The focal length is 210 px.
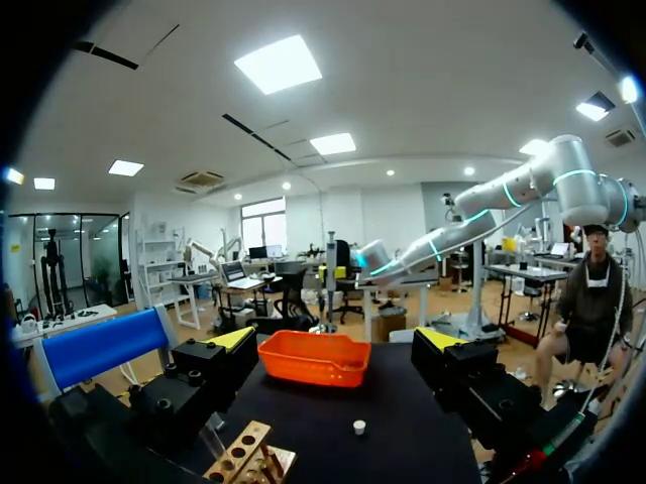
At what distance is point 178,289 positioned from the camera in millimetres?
3917

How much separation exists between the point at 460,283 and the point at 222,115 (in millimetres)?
4836

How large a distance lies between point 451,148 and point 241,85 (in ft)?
10.961

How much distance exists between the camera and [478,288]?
193.0cm

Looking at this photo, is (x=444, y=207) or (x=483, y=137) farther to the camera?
(x=444, y=207)

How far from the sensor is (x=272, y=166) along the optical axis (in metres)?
3.685

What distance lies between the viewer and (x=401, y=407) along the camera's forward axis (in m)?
0.357

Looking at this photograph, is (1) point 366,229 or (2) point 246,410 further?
(1) point 366,229

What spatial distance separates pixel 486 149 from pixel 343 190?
350.6cm

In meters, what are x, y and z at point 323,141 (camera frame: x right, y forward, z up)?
(-0.154, 2.832, 1.617)

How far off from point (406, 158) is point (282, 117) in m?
2.332

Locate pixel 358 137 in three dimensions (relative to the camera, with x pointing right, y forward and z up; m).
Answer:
(0.368, 2.850, 1.707)

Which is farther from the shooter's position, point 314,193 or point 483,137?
point 314,193

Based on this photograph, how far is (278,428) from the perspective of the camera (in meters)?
0.312

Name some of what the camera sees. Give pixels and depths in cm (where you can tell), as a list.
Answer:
- orange bin (314, 360)
- stopper (359, 427): 29.4 cm

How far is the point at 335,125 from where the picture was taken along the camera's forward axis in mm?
2465

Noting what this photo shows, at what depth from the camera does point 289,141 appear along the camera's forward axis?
278.0 cm

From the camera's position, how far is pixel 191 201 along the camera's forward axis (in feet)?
14.749
